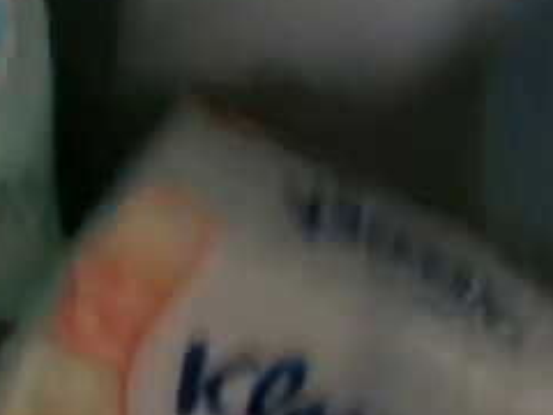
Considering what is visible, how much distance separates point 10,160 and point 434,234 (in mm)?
38

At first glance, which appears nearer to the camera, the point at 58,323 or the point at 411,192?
the point at 58,323

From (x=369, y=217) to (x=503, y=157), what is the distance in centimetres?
1.8

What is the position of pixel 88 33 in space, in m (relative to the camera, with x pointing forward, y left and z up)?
(0.068, 0.018, 0.016)

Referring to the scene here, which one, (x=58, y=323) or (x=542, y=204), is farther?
(x=542, y=204)

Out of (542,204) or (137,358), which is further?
(542,204)

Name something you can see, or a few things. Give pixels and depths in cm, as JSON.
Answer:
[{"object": "Kleenex pack", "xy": [302, 409], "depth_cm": 6.1}]

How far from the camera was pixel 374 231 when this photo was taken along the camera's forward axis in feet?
0.217

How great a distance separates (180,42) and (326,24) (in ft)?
0.043

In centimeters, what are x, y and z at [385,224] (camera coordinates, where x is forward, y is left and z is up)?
(6.8, -0.9, -0.1)

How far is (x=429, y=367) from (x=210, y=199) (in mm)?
21

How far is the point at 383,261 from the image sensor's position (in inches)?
2.52

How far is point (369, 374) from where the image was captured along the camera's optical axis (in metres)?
0.061

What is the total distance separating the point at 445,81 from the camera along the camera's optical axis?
0.237 feet

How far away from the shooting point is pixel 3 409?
0.198 ft

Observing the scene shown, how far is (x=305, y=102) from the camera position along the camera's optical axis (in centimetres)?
7.3

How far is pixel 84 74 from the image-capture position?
0.230ft

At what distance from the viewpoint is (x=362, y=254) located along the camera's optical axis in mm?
63
